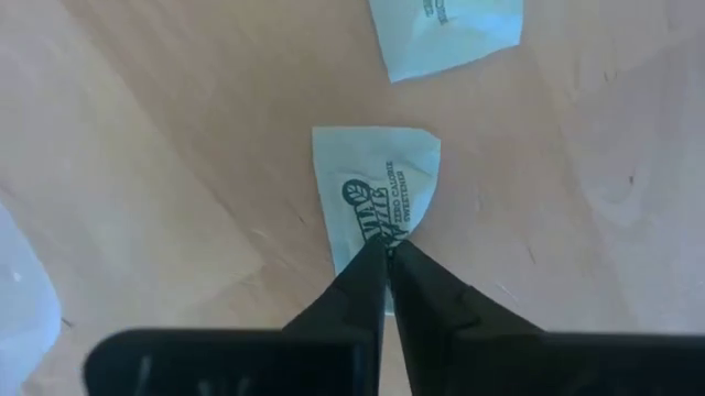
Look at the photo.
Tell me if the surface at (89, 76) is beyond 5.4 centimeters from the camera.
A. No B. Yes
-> B
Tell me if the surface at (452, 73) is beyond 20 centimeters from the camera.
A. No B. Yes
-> A
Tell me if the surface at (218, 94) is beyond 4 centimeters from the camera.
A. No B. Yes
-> B
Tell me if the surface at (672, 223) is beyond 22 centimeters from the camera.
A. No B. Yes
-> A
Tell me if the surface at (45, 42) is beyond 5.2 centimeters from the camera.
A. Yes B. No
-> A
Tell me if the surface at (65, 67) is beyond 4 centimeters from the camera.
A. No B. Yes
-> B
